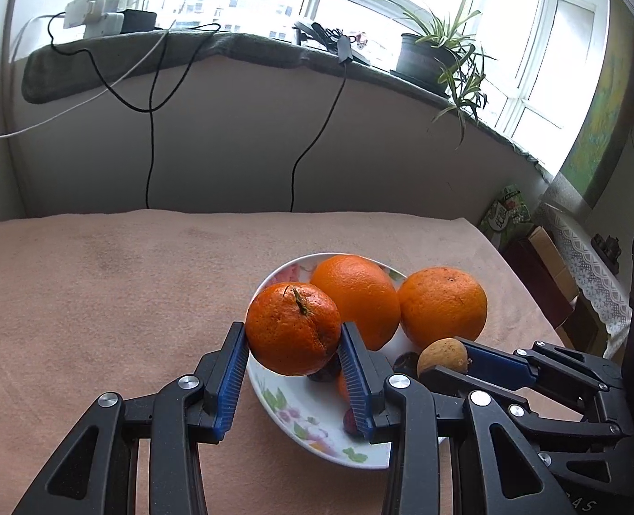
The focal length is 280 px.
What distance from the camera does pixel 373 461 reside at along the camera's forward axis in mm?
125

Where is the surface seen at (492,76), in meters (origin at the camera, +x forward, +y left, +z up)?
(1.251, -1.173, 1.164)

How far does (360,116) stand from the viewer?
0.414 metres

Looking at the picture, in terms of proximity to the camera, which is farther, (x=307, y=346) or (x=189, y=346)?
(x=189, y=346)

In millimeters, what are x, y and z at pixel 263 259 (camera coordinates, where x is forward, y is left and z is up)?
(258, 50, -2)

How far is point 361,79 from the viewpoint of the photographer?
367mm

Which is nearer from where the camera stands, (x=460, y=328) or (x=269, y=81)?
(x=460, y=328)

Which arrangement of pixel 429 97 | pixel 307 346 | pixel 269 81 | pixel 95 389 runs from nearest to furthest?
1. pixel 307 346
2. pixel 95 389
3. pixel 269 81
4. pixel 429 97

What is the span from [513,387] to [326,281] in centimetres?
13.7

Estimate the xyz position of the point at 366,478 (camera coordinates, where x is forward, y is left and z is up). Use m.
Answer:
(0.137, -0.036, -0.143)

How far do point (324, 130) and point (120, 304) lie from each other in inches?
14.66

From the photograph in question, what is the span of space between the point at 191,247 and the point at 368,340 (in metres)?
0.177

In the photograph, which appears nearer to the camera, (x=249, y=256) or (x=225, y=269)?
(x=225, y=269)

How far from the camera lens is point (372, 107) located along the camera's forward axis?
1.343ft

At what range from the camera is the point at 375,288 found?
177 millimetres

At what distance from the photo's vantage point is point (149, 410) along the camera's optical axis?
6.1 cm

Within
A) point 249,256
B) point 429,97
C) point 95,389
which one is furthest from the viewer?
point 429,97

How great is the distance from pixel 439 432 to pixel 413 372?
0.129m

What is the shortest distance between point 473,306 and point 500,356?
0.057m

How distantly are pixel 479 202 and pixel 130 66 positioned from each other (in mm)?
885

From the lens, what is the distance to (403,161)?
515mm

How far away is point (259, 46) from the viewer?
0.288 meters

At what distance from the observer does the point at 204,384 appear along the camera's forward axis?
74 mm
